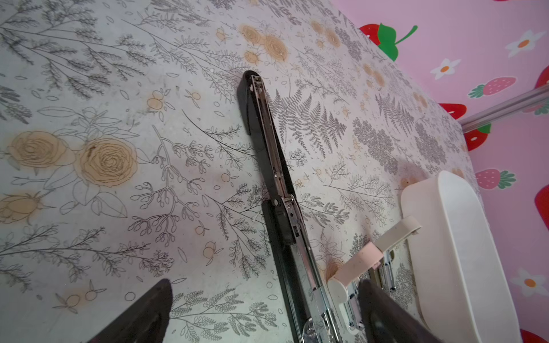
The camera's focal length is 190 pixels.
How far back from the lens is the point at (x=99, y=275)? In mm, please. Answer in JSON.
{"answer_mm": 136}
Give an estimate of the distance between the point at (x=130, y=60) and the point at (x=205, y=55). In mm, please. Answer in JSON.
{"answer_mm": 79}
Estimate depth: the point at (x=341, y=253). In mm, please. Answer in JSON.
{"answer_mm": 250}
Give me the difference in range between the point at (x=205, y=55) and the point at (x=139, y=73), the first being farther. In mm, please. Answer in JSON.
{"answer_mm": 42}
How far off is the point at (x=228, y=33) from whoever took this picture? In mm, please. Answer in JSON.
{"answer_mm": 256}
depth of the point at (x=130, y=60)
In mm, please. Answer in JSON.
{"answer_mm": 186}
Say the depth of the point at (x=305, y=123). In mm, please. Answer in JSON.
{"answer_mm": 282}
